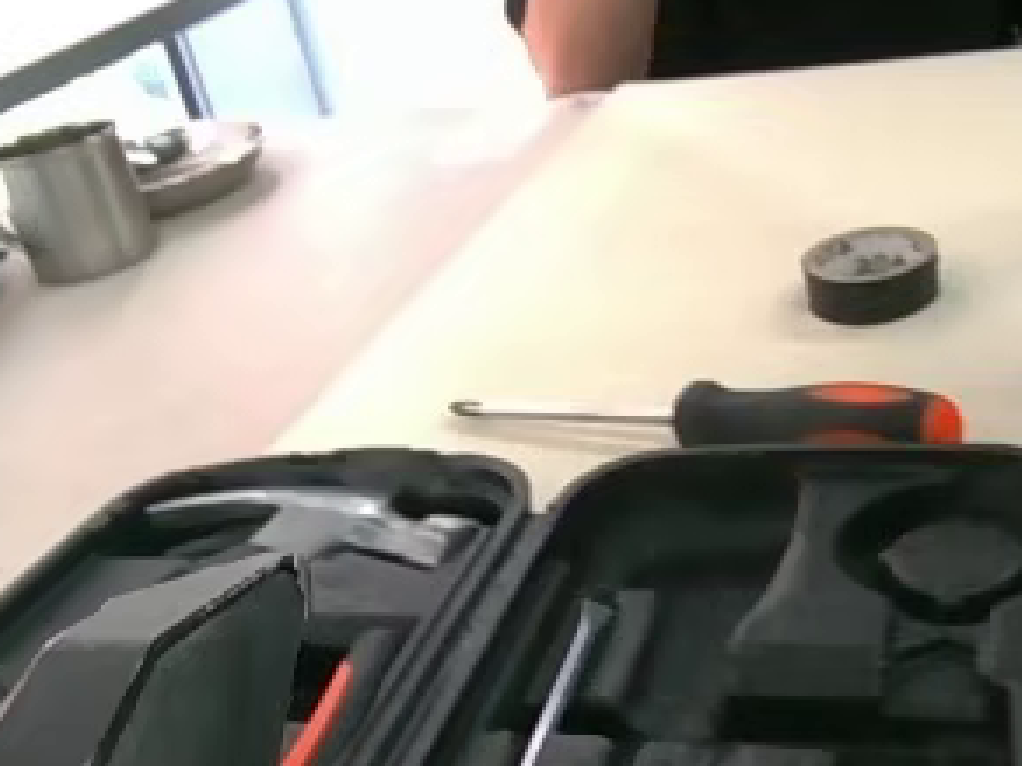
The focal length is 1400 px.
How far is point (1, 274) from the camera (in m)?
0.753
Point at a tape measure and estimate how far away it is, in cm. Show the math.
Pixel: (876, 274)
Edge pixels: (806, 276), (939, 276)
Apparent size = 939 − 806 = 133 px
Real size ≈ 4.8 cm
Depth = focal length × real size ÷ apparent size = 1400 × 4.8 ÷ 133 = 50.5 cm
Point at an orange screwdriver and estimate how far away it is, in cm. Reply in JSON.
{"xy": [831, 414], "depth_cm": 39.9}
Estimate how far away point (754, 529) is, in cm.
36.2
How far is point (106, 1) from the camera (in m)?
1.275
